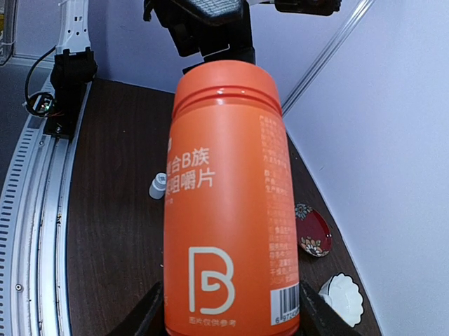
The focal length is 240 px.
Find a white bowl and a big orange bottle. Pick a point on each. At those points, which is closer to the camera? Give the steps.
White bowl: at (340, 293), depth ≈ 47.6 cm
Big orange bottle: at (231, 272), depth ≈ 6.5 cm
Depths: 6.5 < 47.6
Answer: big orange bottle
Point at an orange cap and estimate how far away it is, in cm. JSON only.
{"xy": [220, 73], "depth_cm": 8.8}
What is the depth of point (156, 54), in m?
0.636
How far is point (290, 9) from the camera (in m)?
0.163
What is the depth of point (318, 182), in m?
0.791
